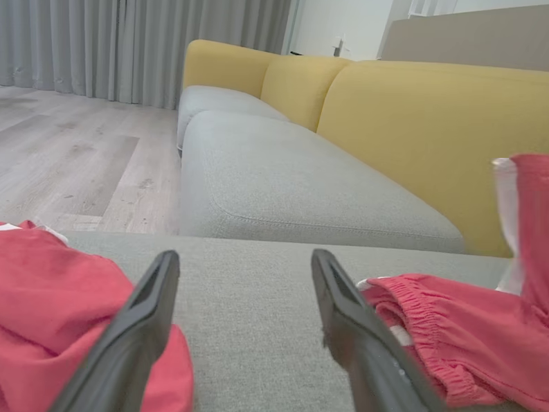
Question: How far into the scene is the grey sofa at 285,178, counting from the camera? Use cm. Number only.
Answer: 71

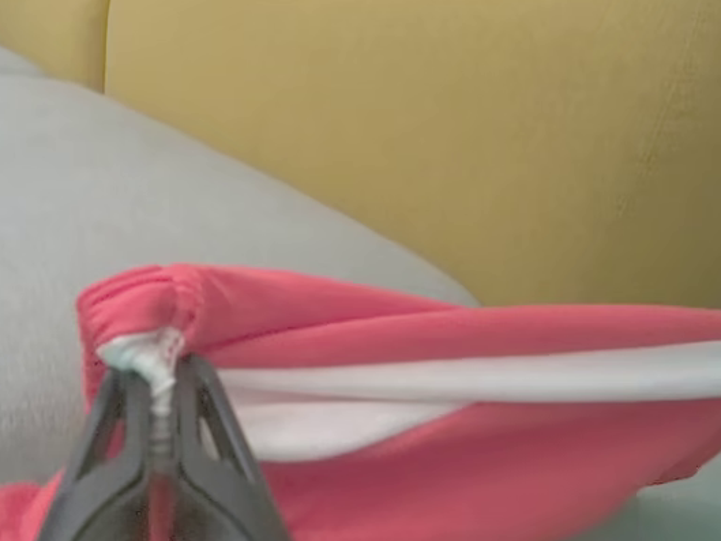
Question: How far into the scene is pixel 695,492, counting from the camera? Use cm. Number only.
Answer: 38

